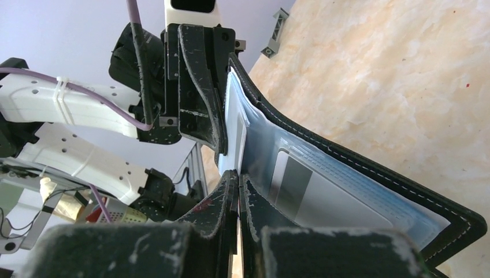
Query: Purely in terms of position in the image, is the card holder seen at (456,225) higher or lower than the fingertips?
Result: Lower
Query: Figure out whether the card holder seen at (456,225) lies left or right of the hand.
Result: Right
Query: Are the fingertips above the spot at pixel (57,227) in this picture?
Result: Yes
